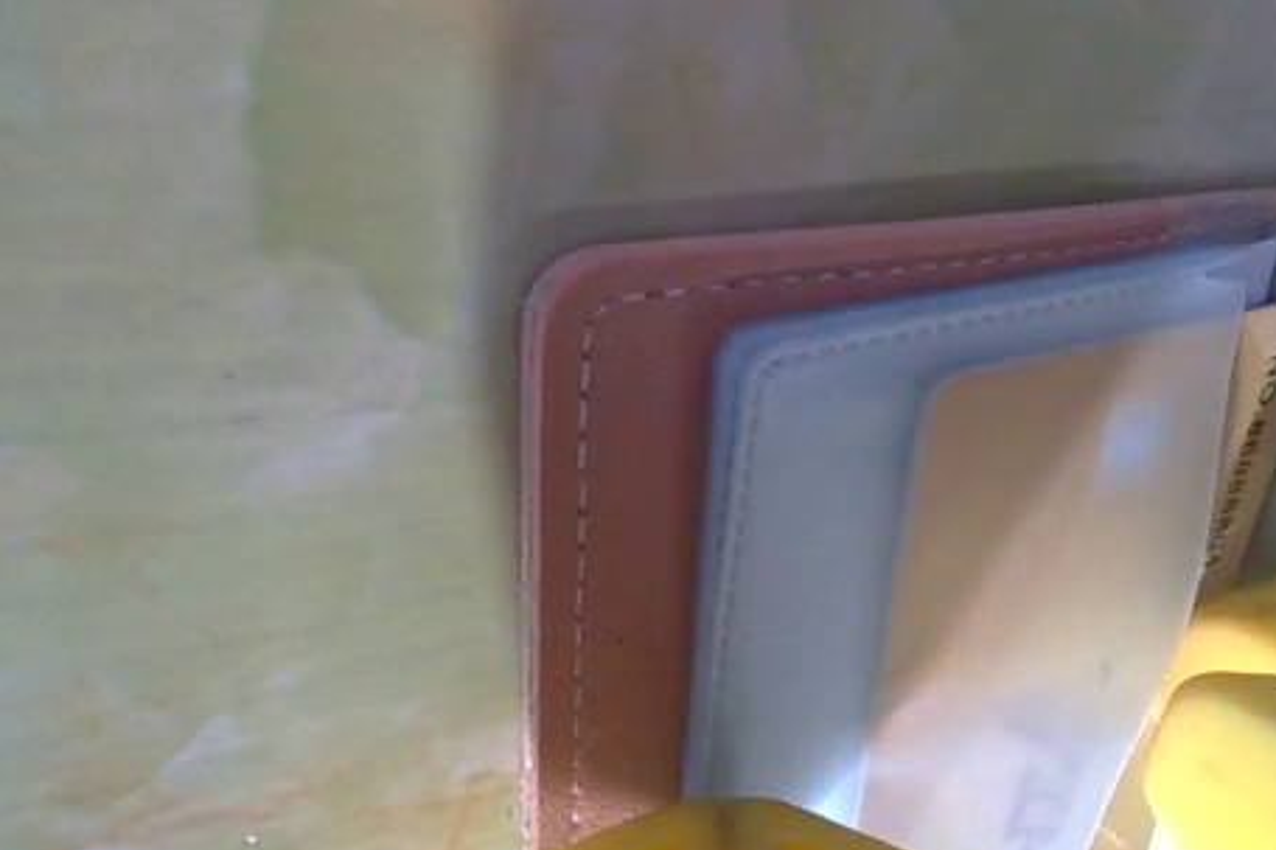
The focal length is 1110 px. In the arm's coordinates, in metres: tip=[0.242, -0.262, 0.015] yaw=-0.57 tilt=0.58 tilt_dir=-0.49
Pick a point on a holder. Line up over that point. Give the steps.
Holder: pixel (579, 587)
Where the gripper would land: (725, 789)
Error right in the picture ≈ -0.013 m
Error up in the picture ≈ 0.025 m
Picture right, in the arm's axes = (cos(yaw), sin(yaw)) = (cos(-0.57), sin(-0.57)) = (0.842, -0.540)
Picture up, in the arm's axes = (-sin(yaw), cos(yaw)) = (0.540, 0.842)
Move = error right × picture right + error up × picture up = -0.013 × (0.842, -0.540) + 0.025 × (0.540, 0.842) = (0.003, 0.028) m
New position = tip + move = (0.242, -0.262) + (0.003, 0.028) = (0.245, -0.234) m
Distance to move = √(0.003² + 0.028²) = 0.028 m
Lined up before the move (within 0.02 m)? 0.028 ≥ 0.02, so no
